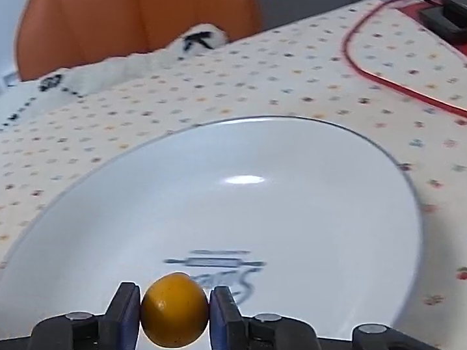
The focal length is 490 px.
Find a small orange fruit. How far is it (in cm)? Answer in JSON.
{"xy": [172, 317], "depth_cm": 12.4}
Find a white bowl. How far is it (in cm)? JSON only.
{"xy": [292, 211], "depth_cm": 24.7}
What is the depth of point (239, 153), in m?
0.281
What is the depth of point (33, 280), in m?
0.247
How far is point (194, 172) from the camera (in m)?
0.289
